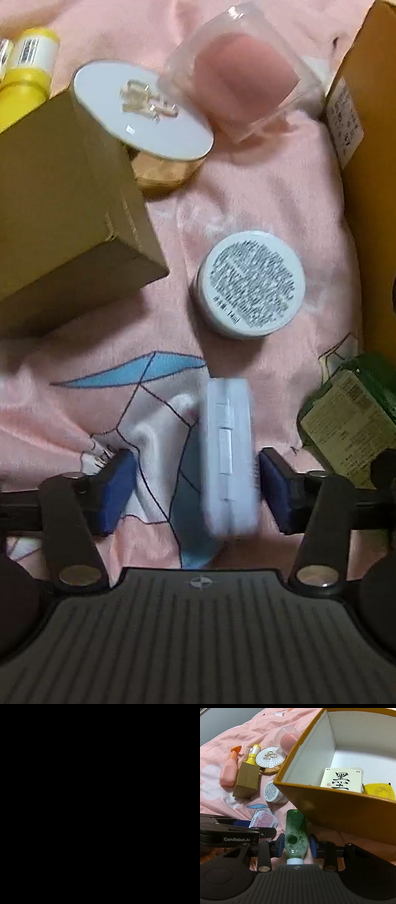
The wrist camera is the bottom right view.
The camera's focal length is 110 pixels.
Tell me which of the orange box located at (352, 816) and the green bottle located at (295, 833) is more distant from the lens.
green bottle

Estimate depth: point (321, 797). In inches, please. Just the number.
3.5

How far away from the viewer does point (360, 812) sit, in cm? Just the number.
8.1

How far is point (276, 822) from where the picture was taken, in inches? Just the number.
8.0

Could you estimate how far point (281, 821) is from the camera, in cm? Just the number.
20.2

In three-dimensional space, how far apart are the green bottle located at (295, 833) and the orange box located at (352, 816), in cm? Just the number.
6.8

